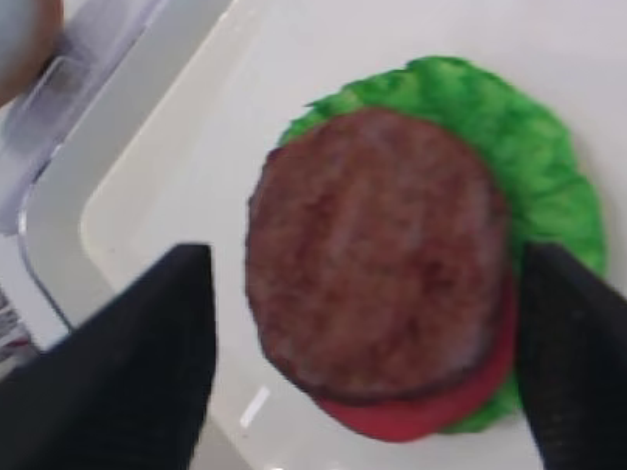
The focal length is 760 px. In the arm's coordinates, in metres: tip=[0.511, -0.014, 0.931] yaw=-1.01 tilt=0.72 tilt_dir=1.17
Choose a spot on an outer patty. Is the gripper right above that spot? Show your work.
Outer patty: pixel (351, 300)
Going straight down, the gripper lands at: (557, 289)
Offset right in the picture ≈ -0.053 m
Offset up in the picture ≈ -0.004 m
Picture right, in the arm's axes = (cos(yaw), sin(yaw)) = (cos(-1.01), sin(-1.01)) = (0.532, -0.847)
Picture up, in the arm's axes = (-sin(yaw), cos(yaw)) = (0.847, 0.532)
Move = offset right × picture right + offset up × picture up = -0.053 × (0.532, -0.847) + (-0.004) × (0.847, 0.532) = (-0.032, 0.043) m
New position = tip + move = (0.511, -0.014) + (-0.032, 0.043) = (0.479, 0.029) m
Length of the move = √((-0.032)² + 0.043²) = 0.054 m
Lined up (within 0.02 m)? 0.054 ≥ 0.02, so no
